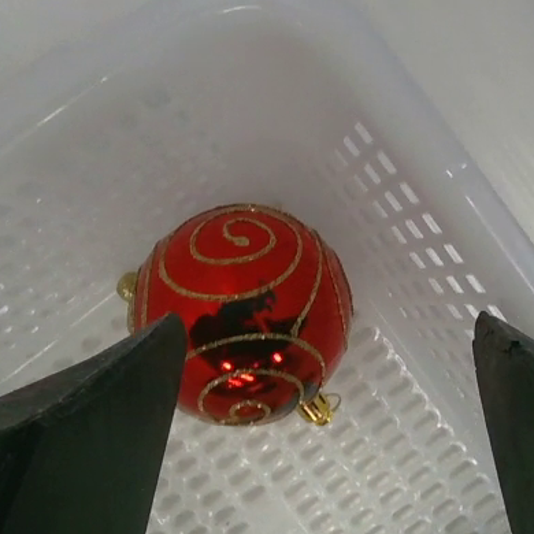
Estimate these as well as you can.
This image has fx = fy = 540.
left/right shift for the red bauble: 2 cm left
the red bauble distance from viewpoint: 16 cm
